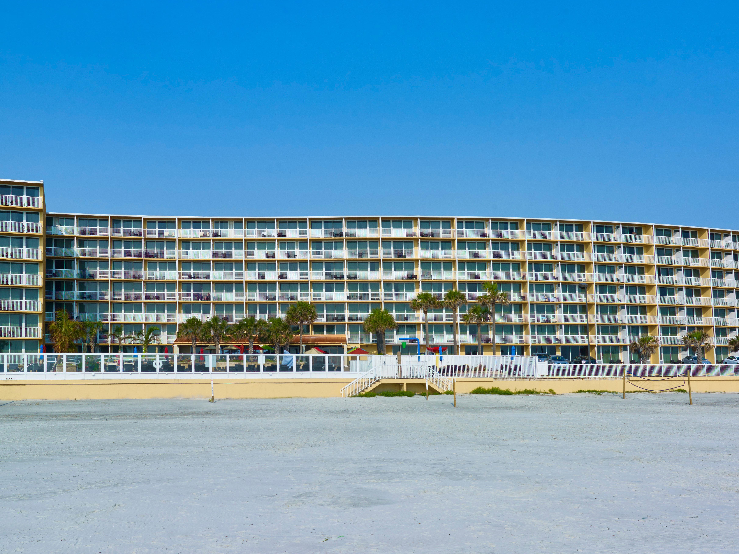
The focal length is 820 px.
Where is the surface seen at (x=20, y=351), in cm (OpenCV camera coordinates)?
(-2942, 628, 6901)

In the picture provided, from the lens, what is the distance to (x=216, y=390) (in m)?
45.5

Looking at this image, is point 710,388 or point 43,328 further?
point 43,328

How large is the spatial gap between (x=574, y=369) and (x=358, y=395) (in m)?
14.2

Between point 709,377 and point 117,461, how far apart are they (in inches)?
1852

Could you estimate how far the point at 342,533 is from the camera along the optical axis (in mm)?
9638

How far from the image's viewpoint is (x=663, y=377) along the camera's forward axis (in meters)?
52.4

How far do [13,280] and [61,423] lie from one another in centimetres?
5134

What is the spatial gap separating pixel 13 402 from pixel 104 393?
485 centimetres

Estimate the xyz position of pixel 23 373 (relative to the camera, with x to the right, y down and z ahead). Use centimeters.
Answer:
(-1843, 512, 4369)

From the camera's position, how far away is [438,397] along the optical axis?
44827 mm

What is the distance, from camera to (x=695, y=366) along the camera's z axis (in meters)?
54.3

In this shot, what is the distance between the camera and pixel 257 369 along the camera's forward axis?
47.3 meters

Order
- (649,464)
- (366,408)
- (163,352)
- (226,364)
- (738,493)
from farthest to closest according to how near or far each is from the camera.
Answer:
1. (163,352)
2. (226,364)
3. (366,408)
4. (649,464)
5. (738,493)

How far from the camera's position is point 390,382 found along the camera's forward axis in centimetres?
4937

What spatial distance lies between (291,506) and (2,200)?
71.2 metres

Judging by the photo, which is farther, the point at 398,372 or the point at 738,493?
the point at 398,372

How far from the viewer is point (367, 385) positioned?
48.1 m

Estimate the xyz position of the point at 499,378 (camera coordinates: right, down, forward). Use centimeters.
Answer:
(786, 614, 5008)

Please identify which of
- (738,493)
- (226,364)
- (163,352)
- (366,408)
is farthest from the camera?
(163,352)

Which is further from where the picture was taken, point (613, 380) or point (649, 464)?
point (613, 380)

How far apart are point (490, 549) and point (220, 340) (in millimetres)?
72120

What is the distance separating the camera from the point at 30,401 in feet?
137
